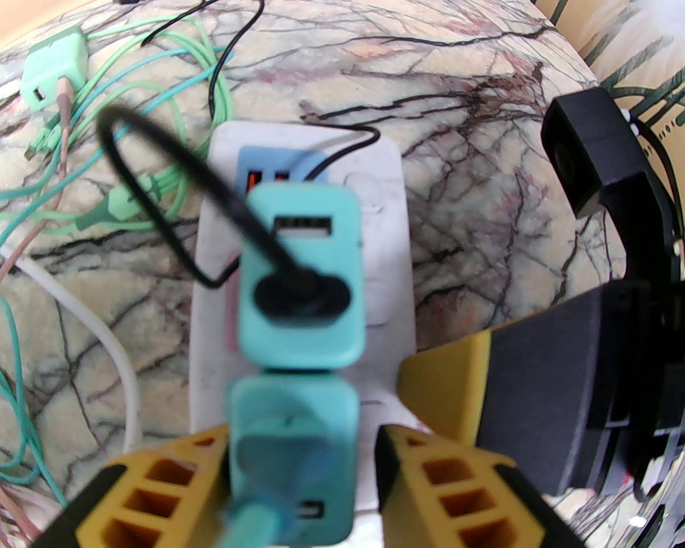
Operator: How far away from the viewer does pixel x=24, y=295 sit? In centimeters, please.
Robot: Approximately 12.4 centimeters.
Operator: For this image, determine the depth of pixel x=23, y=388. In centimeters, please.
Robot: Depth: 11.2 centimeters.
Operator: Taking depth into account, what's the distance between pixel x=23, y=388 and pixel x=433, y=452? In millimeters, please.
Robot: They're about 167 millimeters apart.
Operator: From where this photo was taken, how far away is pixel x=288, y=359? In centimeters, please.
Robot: Approximately 6.7 centimeters.
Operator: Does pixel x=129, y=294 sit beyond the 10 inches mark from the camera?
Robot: no
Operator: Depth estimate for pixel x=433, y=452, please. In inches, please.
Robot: 2.7 inches.
